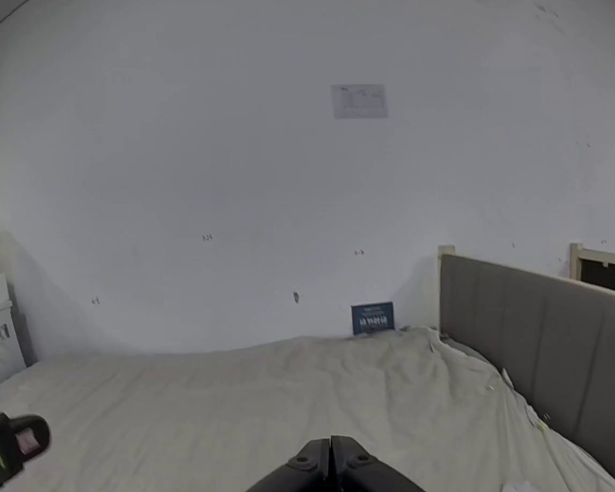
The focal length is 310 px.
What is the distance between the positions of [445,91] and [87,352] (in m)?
2.140

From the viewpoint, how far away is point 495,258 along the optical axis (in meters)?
1.239

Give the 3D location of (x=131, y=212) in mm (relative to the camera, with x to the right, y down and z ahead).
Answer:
(-785, -180, 1242)

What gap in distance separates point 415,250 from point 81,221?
1.557m

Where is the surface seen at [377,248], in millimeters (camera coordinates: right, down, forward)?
(288, 6, 1244)

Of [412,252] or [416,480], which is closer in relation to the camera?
[416,480]

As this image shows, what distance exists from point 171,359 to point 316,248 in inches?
29.81

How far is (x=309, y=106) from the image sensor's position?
122.3cm

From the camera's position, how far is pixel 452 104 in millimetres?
1216

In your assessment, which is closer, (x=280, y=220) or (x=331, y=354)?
(x=331, y=354)

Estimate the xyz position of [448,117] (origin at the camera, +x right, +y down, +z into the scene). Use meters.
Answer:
(0.607, -0.602, 1.219)

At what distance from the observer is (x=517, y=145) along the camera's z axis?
1217 mm

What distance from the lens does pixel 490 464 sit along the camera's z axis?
37.3 centimetres

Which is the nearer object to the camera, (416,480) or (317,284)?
(416,480)

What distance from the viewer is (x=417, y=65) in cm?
120.9

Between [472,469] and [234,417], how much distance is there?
0.556 meters

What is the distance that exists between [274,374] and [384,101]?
1160 mm

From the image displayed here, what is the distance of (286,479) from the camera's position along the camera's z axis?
65mm

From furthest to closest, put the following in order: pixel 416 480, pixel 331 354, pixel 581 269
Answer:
pixel 581 269 → pixel 331 354 → pixel 416 480

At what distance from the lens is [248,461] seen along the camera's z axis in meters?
0.498

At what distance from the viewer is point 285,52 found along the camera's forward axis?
3.971 feet

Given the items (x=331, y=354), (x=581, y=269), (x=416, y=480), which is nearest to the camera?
(x=416, y=480)

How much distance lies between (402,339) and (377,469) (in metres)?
1.076
